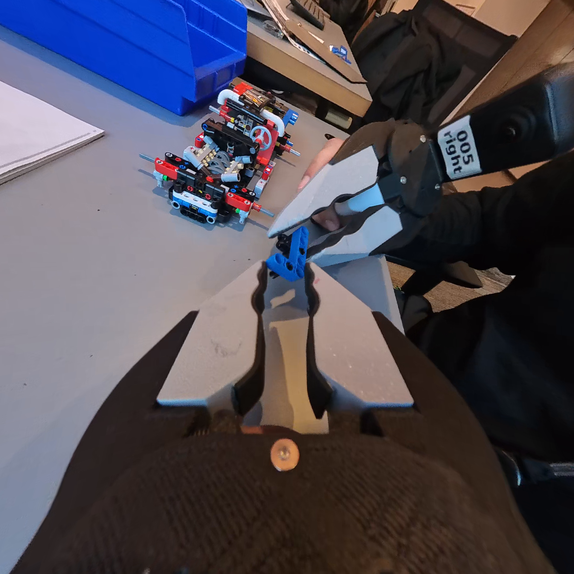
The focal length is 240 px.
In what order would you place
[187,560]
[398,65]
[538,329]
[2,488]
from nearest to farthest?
[187,560], [2,488], [538,329], [398,65]

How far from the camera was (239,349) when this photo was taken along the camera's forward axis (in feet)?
0.256

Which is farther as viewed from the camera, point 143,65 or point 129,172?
point 143,65

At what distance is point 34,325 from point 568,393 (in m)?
0.370

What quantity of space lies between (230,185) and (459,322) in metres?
0.310

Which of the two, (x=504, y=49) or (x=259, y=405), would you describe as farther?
(x=504, y=49)

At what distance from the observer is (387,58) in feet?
2.794

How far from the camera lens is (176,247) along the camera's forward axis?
0.199 m

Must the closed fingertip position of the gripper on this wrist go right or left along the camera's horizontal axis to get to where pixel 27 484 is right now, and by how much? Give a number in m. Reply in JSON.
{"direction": "left", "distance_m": 0.110}

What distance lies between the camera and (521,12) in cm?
359.8

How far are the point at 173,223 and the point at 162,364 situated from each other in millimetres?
170

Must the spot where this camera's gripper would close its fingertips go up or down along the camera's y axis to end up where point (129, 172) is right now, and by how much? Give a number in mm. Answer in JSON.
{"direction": "up", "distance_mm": 92}

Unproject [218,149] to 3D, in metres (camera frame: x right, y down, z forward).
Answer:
(-0.070, -0.141, 0.245)

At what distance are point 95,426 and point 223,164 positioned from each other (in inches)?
9.30

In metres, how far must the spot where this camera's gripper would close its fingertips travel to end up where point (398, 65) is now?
1.087

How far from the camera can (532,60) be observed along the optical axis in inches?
151.72

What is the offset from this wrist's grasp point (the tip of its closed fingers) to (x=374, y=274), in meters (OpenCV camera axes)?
(0.103, 0.000, 0.132)

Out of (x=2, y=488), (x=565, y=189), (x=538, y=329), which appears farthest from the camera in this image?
(x=565, y=189)

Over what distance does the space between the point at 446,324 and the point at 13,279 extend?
410 mm

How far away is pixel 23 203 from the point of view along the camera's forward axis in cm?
17.0

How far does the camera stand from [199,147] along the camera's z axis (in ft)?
0.884

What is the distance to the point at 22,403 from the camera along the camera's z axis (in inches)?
4.53

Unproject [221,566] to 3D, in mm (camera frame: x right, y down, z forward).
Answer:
(-10, 43, 37)

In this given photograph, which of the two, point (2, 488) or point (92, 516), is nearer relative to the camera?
point (92, 516)

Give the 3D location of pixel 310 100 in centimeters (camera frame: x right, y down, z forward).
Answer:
(5.1, -41.3, 53.4)

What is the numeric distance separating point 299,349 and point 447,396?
0.427 feet

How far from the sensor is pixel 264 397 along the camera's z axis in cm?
15.9
